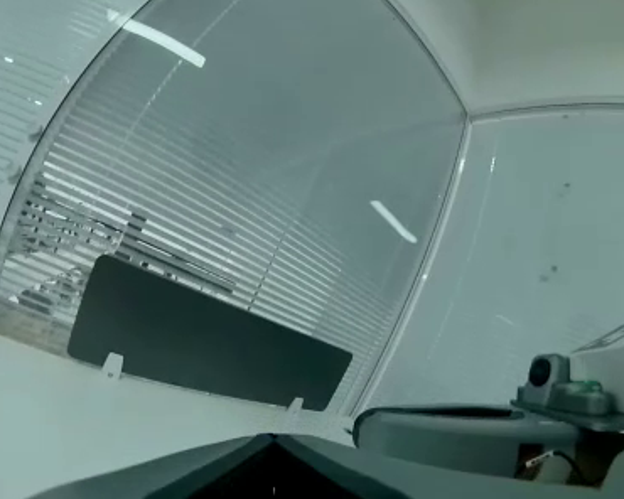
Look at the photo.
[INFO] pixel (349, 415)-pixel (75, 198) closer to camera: pixel (75, 198)
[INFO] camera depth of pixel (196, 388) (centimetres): 51.2
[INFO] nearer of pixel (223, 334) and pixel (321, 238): pixel (223, 334)
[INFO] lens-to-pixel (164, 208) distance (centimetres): 51.3
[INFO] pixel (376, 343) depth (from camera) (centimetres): 97.3
